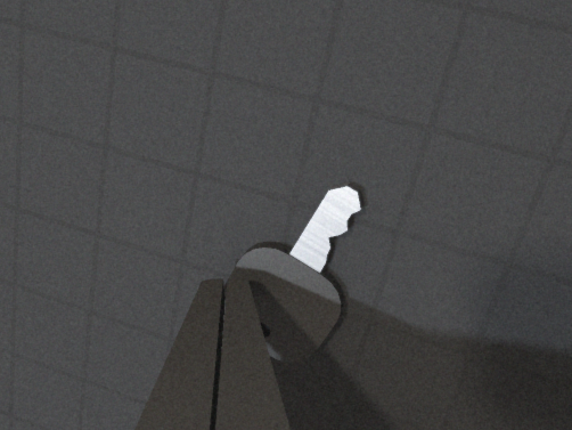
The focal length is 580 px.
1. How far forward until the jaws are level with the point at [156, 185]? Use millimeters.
about 19 mm
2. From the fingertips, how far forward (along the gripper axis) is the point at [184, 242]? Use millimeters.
about 13 mm
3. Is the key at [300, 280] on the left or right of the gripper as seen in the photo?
right
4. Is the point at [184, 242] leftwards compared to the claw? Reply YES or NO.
YES
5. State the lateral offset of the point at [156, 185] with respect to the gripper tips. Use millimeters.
left 17 mm
